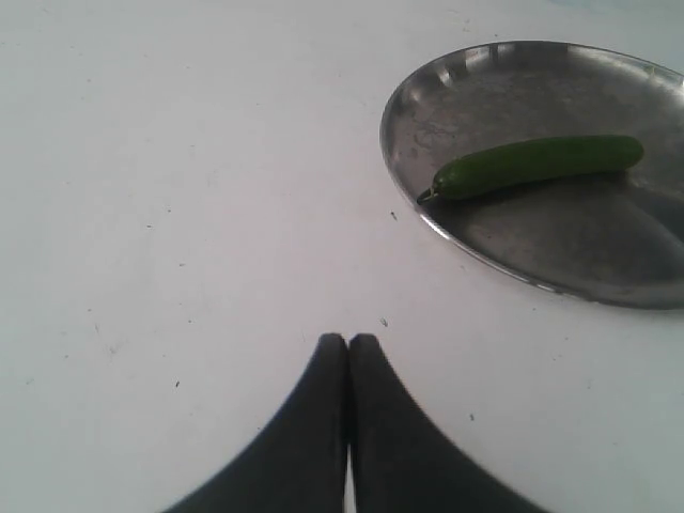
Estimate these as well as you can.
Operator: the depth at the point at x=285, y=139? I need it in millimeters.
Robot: 310 millimetres
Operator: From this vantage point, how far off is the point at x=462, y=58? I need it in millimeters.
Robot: 374 millimetres
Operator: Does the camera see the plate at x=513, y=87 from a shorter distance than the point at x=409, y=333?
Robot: No
